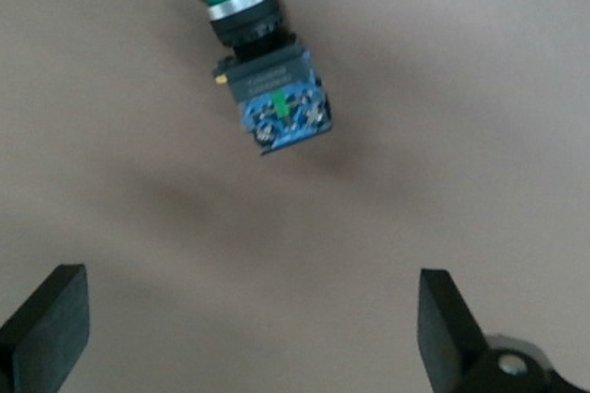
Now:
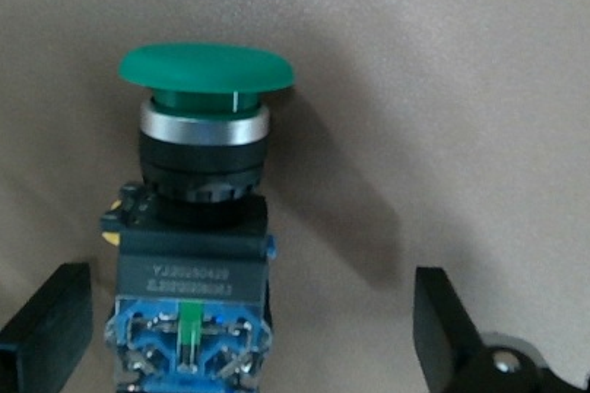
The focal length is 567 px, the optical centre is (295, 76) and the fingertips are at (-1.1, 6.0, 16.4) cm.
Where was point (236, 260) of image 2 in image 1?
[287, 60]
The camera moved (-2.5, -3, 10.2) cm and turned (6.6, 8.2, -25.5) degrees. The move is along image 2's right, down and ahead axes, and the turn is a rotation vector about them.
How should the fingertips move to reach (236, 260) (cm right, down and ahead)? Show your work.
Match in image 1: (287, 60)
Lens distortion: small
Without the rotation = (287, 60) rotated by (-6.6, -8.2, 25.5) degrees = (201, 104)
Shift in y = 104 - 260 = -156 px
Pixels from centre = 104 - 76 = 28 px
Depth = (focal length * move down - pixels from centre * move ahead) / shift = (567 * (-3) - 28 * 10.2) / (-156) = (-1701 - 285.6) / (-156) = -1986.6 / (-156) = 12.7 cm
Right of the camera = (x - centre x) * depth / focal length = (236 - 295) * 12.7 / 567 = -1.3 cm
Down from the camera = (y - centre y) * depth / focal length = (260 - 76) * 12.7 / 567 = 4.1 cm
From the fingertips = (right, down, depth) - fingertips = (-1.3, 4.1, 12.7) - (-1.1, 6.0, 16.4) = (-0.2, -1.9, -3.7) cm
Would the fingertips close on that exact spot? no
